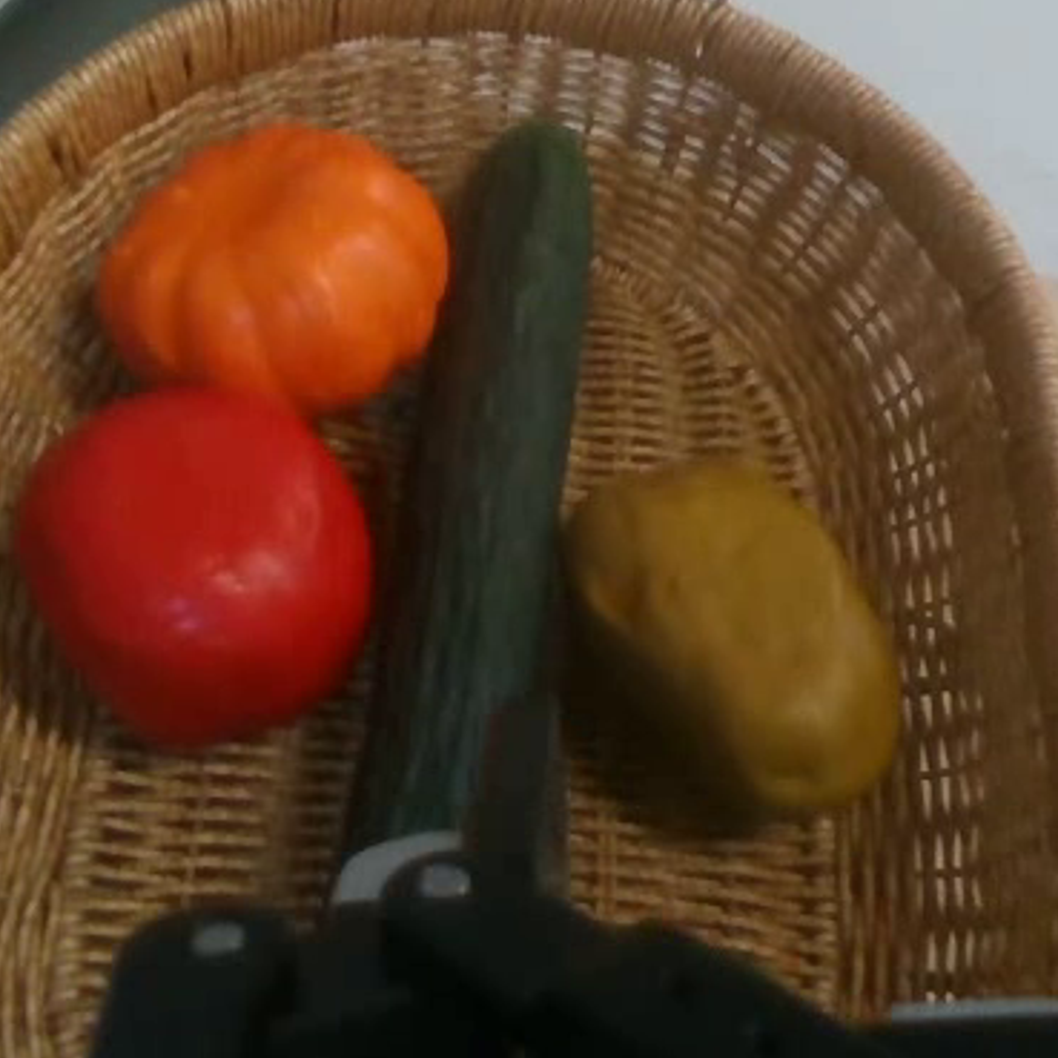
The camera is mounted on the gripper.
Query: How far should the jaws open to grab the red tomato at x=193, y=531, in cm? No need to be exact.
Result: That'd be about 7 centimeters.
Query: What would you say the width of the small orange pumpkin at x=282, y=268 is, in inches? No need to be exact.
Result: Somewhere near 3 inches.
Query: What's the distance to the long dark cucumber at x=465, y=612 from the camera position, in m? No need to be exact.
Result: It's roughly 0.38 meters from the lens.
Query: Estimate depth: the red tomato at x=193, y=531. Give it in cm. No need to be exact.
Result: I'd estimate 36 centimeters.
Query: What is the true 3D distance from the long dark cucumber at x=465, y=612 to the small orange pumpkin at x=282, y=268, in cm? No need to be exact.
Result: Straight line: 9 centimeters.
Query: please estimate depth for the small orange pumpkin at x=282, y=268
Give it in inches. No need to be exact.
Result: 16 inches, roughly.
